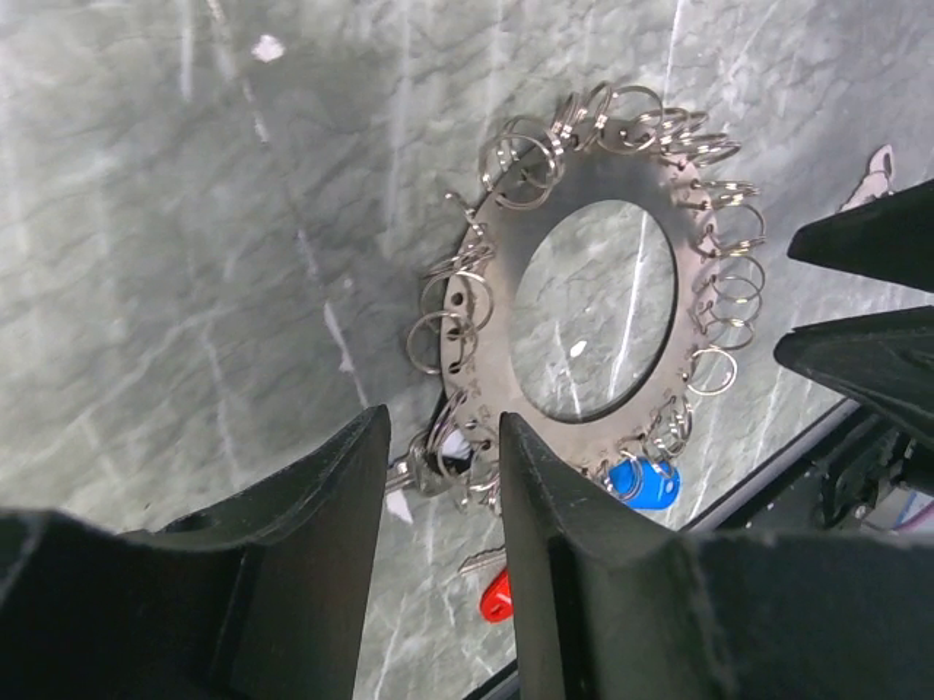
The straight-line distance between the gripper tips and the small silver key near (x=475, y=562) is 0.100 m.
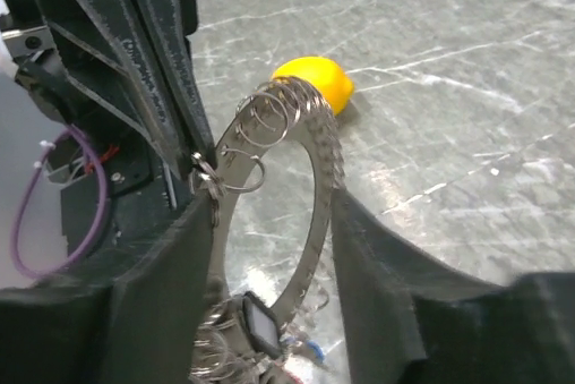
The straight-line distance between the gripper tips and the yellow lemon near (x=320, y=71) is 0.295 m.
